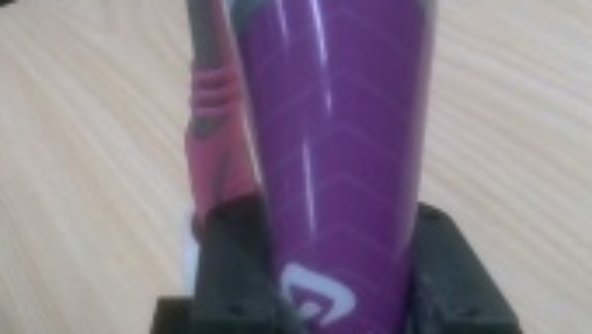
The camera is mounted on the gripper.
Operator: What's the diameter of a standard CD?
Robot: 120 mm
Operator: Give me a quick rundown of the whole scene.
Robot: A glossy tapered item sits between the dark gripper fingers, above a light wood-grain surface. Just behind it on the left is a pinkish-red and grey object with raised ridges. The image is a bit blurry.
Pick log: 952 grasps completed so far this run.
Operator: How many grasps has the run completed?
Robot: The run has completed 952 grasps.
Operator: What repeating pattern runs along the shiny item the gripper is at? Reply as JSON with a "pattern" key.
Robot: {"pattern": "chevrons"}
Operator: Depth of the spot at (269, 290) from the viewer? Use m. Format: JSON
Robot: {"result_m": 0.078}
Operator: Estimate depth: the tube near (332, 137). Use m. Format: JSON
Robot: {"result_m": 0.077}
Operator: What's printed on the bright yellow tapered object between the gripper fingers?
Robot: It's purple, not yellow; a whitish logo.
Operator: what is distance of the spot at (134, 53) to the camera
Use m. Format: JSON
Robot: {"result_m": 0.378}
